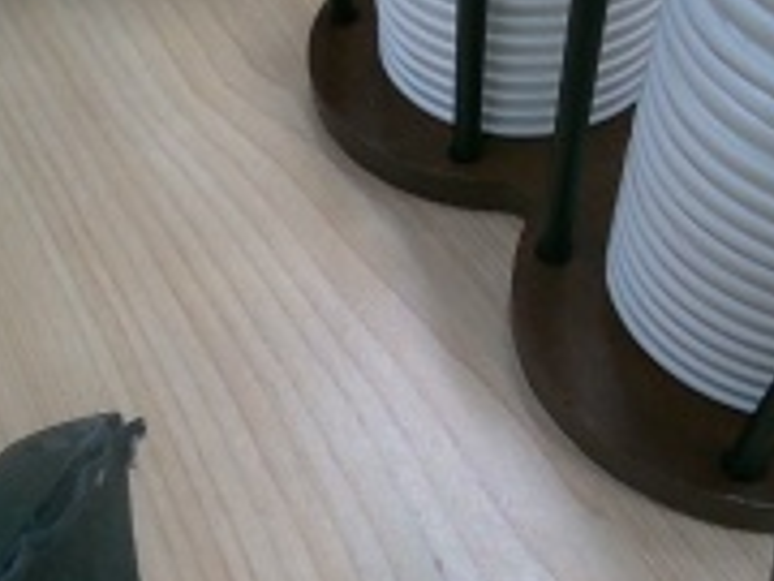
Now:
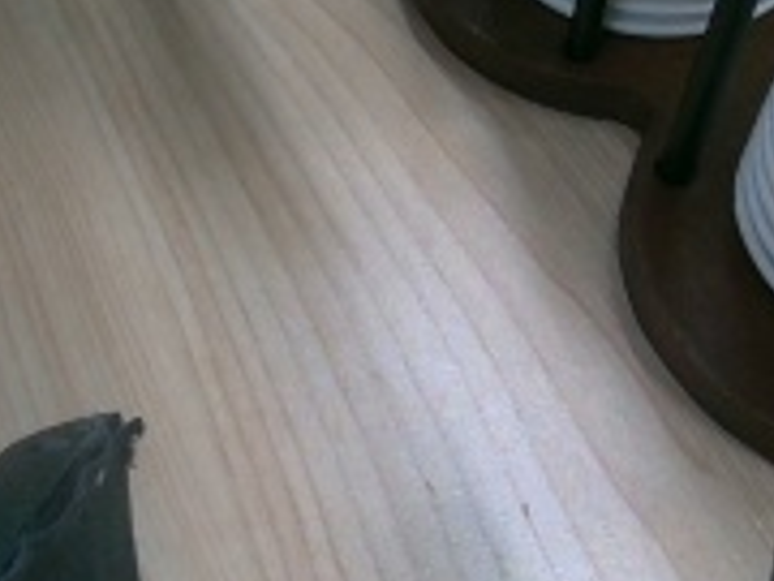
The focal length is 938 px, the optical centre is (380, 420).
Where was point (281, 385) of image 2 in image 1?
[215, 470]
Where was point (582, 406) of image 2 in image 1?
[486, 467]
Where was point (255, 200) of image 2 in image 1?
[186, 307]
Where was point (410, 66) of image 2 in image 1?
[321, 178]
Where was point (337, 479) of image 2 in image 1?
[268, 551]
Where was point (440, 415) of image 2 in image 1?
[358, 485]
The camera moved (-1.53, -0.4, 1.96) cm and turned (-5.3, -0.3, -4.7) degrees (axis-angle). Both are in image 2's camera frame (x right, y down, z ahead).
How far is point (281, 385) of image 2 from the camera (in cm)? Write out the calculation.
Match in image 1: (215, 470)
Lens distortion: small
Without the rotation = (215, 470) rotated by (5.3, 0.3, 4.7) degrees = (220, 370)
Disparity in x = 220 − 281 = -61 px
Pixels from centre = 220 − 380 = -160 px
Depth = (focal length × move right − pixels from centre × move ahead) / disparity = (938 × (-1.53) − (-160) × 1.96) / (-61) = (-1435.14 − (-313.6)) / (-61) = -1121.54 / (-61) = 18.4 cm
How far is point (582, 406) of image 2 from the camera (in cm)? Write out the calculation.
Match in image 1: (486, 467)
Lens distortion: small
Without the rotation = (486, 467) rotated by (5.3, 0.3, 4.7) degrees = (490, 389)
Disparity in x = 490 − 582 = -92 px
Pixels from centre = 490 − 380 = 110 px
Depth = (focal length × move right − pixels from centre × move ahead) / disparity = (938 × (-1.53) − 110 × 1.96) / (-92) = (-1435.14 − 215.6) / (-92) = -1650.74 / (-92) = 17.9 cm
